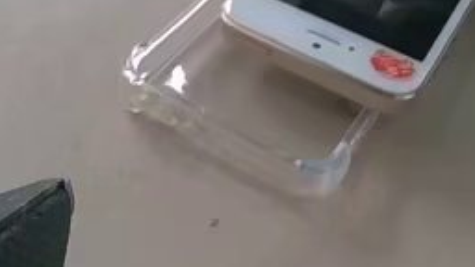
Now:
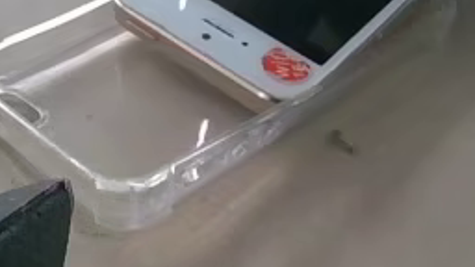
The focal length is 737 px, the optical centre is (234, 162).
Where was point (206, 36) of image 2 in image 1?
moved
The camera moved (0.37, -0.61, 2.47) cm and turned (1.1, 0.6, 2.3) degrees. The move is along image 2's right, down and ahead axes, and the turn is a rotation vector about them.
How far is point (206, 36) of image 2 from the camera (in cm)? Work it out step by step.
In image 1: it moved, so can't triangulate
Depth by eye ~ 16.6 cm
